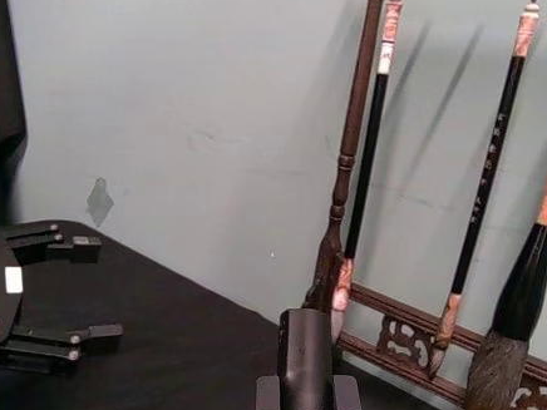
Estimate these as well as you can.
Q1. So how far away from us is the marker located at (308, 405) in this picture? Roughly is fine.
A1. About 0.15m

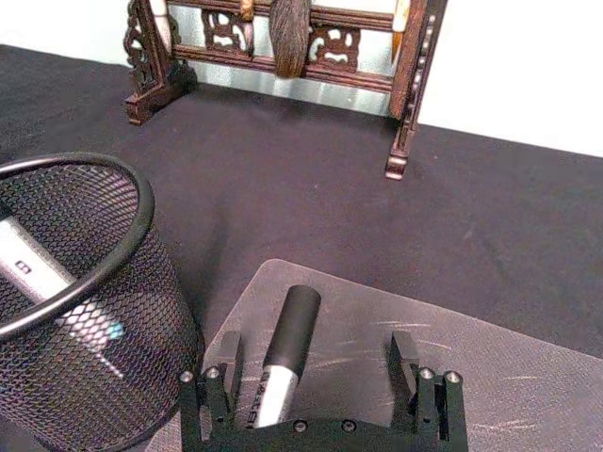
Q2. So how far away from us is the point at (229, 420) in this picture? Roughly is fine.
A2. About 0.12m

